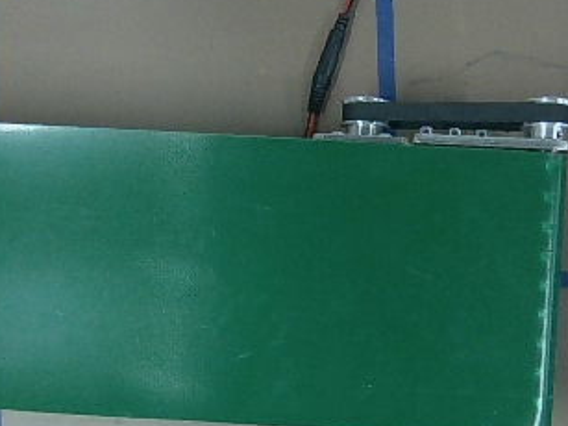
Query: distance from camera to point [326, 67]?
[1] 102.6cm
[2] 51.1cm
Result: 2
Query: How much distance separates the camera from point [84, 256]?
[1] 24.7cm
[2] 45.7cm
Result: 2
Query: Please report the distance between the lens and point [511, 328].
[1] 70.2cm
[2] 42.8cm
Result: 2
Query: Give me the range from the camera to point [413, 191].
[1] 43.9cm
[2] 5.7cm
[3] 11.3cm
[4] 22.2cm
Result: 1
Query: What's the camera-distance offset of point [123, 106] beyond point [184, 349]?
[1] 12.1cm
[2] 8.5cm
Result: 2
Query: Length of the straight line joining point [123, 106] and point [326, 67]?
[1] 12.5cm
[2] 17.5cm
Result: 1
